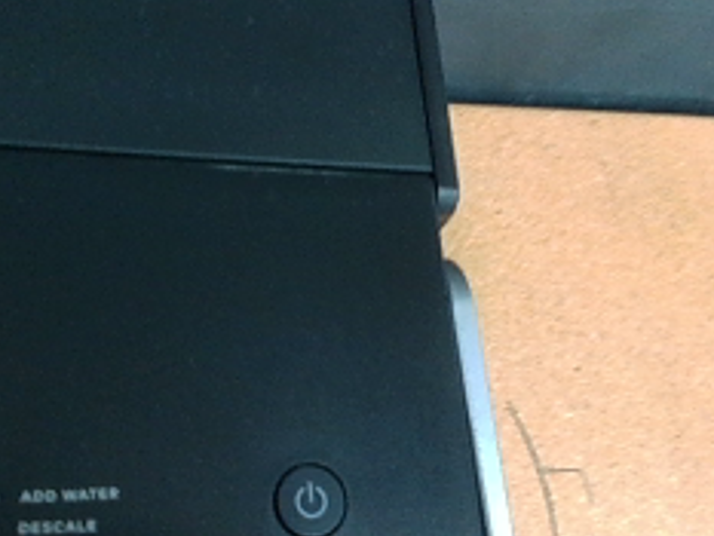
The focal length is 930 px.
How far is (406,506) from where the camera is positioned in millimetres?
162

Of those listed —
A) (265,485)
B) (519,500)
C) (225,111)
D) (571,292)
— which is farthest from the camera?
(571,292)

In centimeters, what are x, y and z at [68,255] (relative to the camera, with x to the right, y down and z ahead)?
(-5.1, -0.2, 16.4)

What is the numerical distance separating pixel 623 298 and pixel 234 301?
0.436 m

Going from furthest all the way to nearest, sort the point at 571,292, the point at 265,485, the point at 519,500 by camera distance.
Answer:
1. the point at 571,292
2. the point at 519,500
3. the point at 265,485

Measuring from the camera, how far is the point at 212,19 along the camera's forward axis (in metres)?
0.194

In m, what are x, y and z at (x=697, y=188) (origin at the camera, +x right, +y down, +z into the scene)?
(0.220, -0.052, 0.616)

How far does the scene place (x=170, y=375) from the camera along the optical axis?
160mm

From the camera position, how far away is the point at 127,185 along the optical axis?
17.3cm

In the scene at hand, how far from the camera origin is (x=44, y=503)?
5.77 inches

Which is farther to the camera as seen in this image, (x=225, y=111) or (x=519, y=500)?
(x=519, y=500)

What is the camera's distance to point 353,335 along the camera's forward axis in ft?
0.568

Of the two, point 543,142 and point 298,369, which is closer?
point 298,369

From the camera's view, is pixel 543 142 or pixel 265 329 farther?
pixel 543 142

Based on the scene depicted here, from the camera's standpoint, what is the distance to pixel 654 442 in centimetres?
53.3

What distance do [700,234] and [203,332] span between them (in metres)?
0.501

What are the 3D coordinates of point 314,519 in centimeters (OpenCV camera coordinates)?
(-0.7, 4.1, 15.7)

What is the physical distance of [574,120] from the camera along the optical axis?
2.002 ft

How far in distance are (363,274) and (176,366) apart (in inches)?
1.57

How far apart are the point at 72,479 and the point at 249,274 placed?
0.155ft

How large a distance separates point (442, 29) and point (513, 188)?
0.346ft

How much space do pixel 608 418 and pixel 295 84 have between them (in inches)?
15.34

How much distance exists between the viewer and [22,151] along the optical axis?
0.169 meters
